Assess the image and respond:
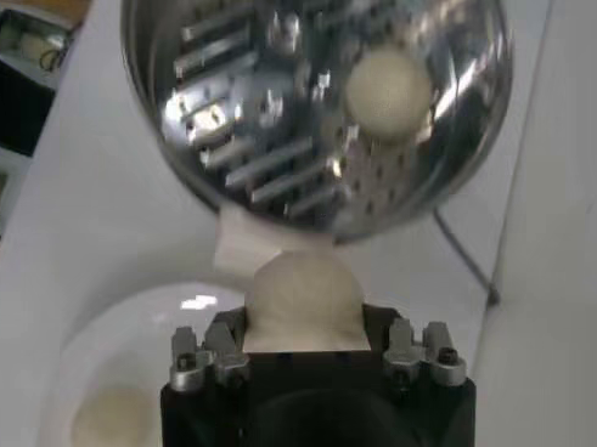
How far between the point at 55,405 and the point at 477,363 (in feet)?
1.63

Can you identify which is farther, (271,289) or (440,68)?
(440,68)

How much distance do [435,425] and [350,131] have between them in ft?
0.92

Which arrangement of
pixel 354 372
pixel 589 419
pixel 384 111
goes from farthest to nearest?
1. pixel 589 419
2. pixel 384 111
3. pixel 354 372

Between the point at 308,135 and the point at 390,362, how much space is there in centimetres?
24.6

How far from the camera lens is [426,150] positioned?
373 millimetres

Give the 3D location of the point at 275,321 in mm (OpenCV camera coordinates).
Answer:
(-12, 53, 215)

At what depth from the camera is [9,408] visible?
430mm

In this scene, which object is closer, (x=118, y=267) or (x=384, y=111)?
(x=384, y=111)

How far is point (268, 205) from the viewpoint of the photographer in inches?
13.67

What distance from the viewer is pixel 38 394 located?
1.430 ft

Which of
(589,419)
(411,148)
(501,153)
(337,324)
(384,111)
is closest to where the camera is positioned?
(337,324)

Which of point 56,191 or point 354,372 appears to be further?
point 56,191

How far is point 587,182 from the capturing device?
53.7 cm

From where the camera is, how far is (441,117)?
0.37 meters

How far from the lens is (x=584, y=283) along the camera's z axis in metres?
0.49

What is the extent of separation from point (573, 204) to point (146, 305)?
0.57m

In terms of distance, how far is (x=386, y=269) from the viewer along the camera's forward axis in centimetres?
50.8

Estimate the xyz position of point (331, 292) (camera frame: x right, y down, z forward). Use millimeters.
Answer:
(18, 38, 223)

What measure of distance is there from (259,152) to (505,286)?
1.251ft

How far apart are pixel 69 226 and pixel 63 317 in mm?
104

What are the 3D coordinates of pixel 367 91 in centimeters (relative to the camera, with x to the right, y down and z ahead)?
(5.7, -10.9, 33.2)

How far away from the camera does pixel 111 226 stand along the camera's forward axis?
469 mm
